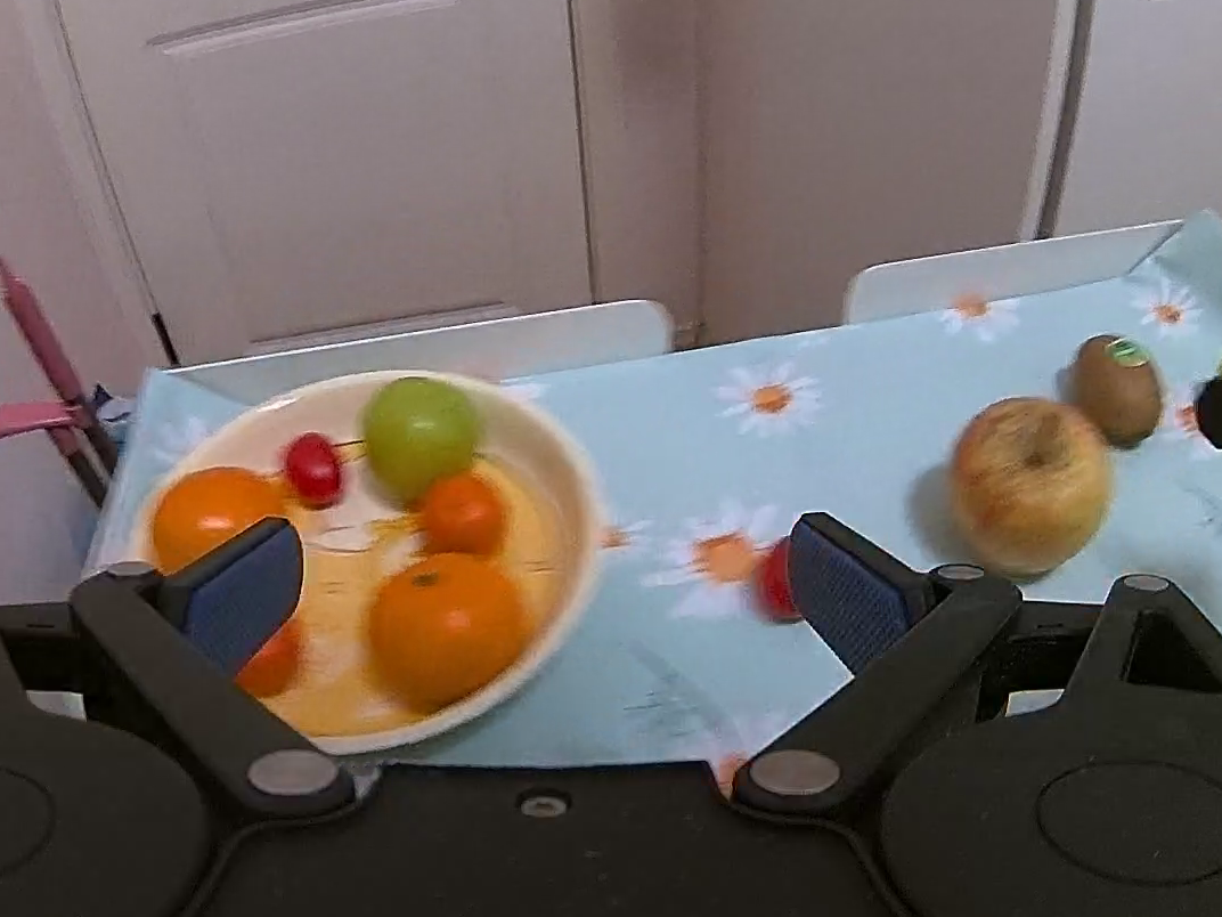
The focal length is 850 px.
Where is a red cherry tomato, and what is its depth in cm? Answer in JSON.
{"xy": [311, 463], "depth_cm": 36.9}
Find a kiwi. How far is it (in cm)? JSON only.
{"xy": [1115, 387], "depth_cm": 35.3}
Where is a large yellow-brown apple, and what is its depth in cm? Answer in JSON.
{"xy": [1033, 469], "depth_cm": 28.7}
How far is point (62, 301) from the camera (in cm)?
114.2
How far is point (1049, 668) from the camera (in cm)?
8.4
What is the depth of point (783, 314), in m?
1.094
